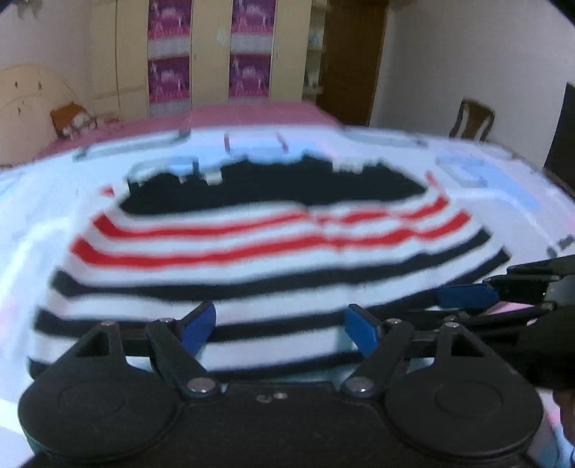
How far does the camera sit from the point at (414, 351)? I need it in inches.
Maybe 3.4 in.
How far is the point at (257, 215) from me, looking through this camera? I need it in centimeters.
It's 22.9 cm away.
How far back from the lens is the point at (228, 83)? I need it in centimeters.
Close to 205.3 cm.
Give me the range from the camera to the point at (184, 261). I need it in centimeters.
Estimated at 18.6 cm.
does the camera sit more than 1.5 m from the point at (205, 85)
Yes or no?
Yes.
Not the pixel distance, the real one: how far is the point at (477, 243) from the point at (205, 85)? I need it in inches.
It's about 95.6 in.
